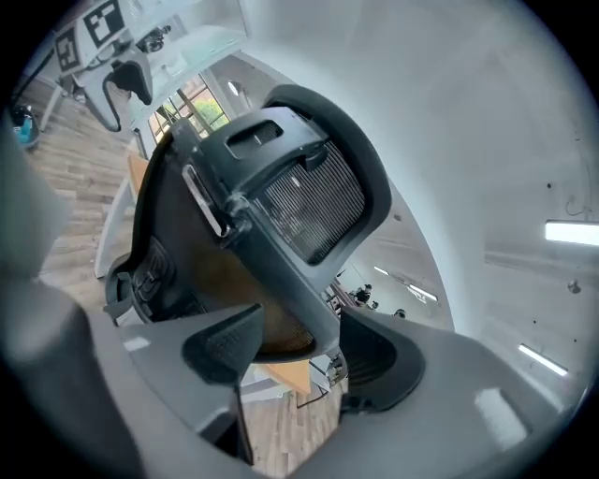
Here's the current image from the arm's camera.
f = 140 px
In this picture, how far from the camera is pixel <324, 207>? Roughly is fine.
0.18m

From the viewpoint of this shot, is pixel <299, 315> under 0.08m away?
No

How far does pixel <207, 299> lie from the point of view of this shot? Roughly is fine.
0.23m

